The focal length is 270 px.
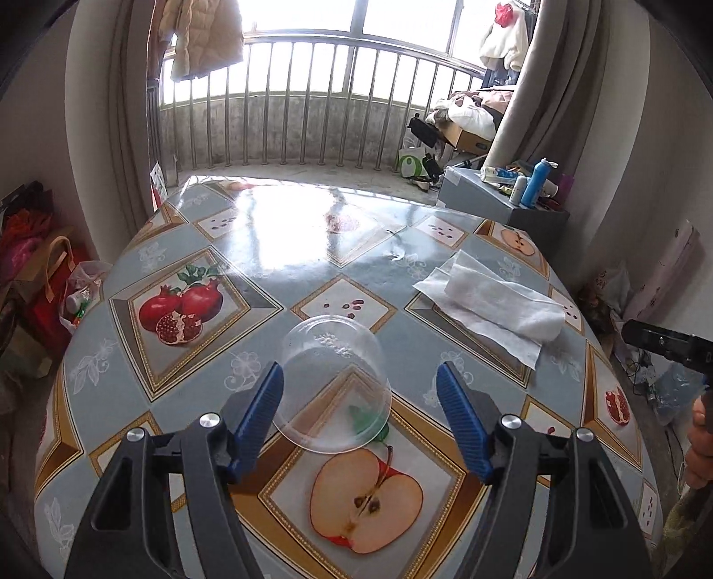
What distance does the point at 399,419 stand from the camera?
0.562ft

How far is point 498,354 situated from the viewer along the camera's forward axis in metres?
0.221

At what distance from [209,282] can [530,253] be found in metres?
0.443

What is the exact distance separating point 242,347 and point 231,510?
0.160 meters

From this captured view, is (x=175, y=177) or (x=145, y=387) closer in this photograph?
(x=145, y=387)

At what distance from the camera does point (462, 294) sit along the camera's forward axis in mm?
262

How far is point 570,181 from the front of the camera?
2.725 feet

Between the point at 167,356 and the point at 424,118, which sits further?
the point at 424,118

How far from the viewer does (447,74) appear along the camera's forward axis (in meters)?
1.443

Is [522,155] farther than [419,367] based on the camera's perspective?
Yes

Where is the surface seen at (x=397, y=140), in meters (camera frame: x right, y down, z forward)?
(0.315, -1.242, 1.859)

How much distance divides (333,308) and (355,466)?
132 millimetres

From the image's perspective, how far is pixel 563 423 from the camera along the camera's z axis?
0.172 meters

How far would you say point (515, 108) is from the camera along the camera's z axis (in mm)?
833

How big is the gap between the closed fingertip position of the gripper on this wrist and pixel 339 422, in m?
0.057

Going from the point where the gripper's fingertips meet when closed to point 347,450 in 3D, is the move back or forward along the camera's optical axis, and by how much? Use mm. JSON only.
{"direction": "forward", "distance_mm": 21}

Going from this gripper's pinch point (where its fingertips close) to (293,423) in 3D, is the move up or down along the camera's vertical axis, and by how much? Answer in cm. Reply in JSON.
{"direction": "down", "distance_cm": 4.4}

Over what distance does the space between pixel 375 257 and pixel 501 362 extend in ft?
0.555

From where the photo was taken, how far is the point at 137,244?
25.7 centimetres

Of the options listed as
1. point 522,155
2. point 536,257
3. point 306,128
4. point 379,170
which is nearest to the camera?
point 536,257

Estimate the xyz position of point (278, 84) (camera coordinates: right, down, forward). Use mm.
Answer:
(-553, -1530, 1433)

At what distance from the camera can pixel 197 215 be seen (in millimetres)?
321

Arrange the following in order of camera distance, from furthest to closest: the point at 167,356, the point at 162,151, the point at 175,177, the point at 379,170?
the point at 379,170, the point at 175,177, the point at 162,151, the point at 167,356

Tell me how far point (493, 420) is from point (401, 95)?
2190mm

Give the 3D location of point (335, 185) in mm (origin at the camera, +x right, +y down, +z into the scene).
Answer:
(-135, -735, 1641)

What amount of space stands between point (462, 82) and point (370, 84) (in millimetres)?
719

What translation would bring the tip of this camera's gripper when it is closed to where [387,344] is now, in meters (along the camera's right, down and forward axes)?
(0.025, 0.000, 0.085)
